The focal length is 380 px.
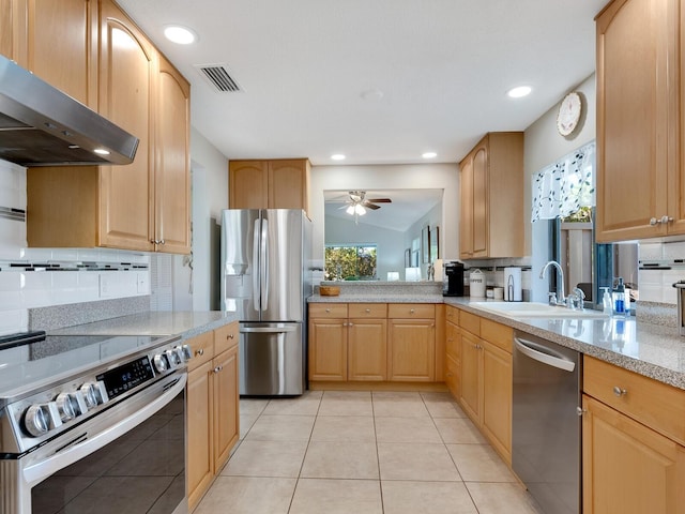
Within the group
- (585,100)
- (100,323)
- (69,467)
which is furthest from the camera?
(585,100)

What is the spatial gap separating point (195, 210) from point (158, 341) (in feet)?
7.17

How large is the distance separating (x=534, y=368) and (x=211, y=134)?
295cm

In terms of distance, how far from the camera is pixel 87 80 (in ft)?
4.97

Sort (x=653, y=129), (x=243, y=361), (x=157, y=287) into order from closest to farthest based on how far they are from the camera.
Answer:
1. (x=653, y=129)
2. (x=157, y=287)
3. (x=243, y=361)

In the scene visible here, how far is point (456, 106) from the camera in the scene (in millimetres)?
2703

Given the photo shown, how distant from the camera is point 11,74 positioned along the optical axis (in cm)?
97

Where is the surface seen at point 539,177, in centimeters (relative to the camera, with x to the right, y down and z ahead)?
(155, -62, 297)

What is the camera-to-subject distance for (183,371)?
1.60 meters

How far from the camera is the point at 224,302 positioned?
3.42 metres

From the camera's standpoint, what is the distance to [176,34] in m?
1.89

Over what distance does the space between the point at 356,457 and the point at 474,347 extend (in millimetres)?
1109

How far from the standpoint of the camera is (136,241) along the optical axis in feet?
5.98

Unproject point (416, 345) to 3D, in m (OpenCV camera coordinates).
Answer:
(0.70, 0.83, 3.57)

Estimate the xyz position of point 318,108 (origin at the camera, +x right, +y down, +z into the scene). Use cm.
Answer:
(-17, -107, 274)

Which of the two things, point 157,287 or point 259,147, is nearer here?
point 157,287

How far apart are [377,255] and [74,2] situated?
9.12 m

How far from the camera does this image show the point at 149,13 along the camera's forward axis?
1.74 metres

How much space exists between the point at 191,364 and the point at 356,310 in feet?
6.83

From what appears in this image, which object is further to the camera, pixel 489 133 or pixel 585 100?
pixel 489 133

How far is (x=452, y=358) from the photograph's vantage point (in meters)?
3.33

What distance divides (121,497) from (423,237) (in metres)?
7.16

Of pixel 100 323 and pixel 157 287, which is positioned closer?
pixel 100 323
